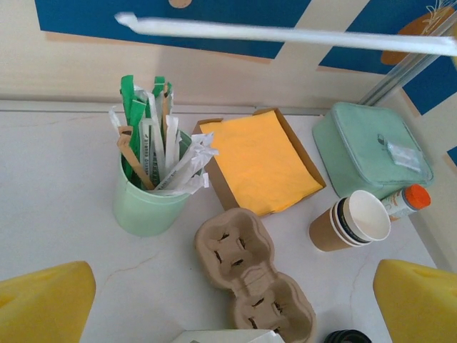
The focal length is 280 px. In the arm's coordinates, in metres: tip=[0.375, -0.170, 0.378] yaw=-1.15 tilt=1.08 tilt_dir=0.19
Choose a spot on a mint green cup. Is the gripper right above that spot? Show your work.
Mint green cup: pixel (143, 214)
Going straight down, the gripper lands at: (130, 335)
Gap right in the image: about -0.016 m, ignoring height (the point only appears right of the landing spot because of the viewpoint)
Gap up in the image: about 0.131 m
Image right, in the arm's axes = (cos(yaw), sin(yaw)) = (cos(-1.15), sin(-1.15)) = (0.408, -0.913)
Image up, in the arm's axes = (-sin(yaw), cos(yaw)) = (0.913, 0.408)
Move = gap right * image right + gap up * image up = -0.016 * (0.408, -0.913) + 0.131 * (0.913, 0.408) = (0.113, 0.068) m
New position = tip + move = (0.375, -0.170) + (0.113, 0.068) = (0.488, -0.102) m
Distance to move = sqrt(0.113^2 + 0.068^2) = 0.132 m
Lined up (within 0.02 m)? 0.132 >= 0.02, so no
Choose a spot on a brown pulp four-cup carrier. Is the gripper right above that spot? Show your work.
Brown pulp four-cup carrier: pixel (233, 243)
Going straight down, the gripper lands at: (130, 335)
Gap right in the image: about 0.132 m
Gap up in the image: about 0.128 m
Image right, in the arm's axes = (cos(yaw), sin(yaw)) = (cos(-1.15), sin(-1.15)) = (0.408, -0.913)
Image up, in the arm's axes = (-sin(yaw), cos(yaw)) = (0.913, 0.408)
Move = gap right * image right + gap up * image up = 0.132 * (0.408, -0.913) + 0.128 * (0.913, 0.408) = (0.171, -0.068) m
New position = tip + move = (0.375, -0.170) + (0.171, -0.068) = (0.546, -0.238) m
Distance to move = sqrt(0.171^2 + (-0.068)^2) = 0.184 m
Lined up (within 0.02 m)? 0.184 >= 0.02, so no
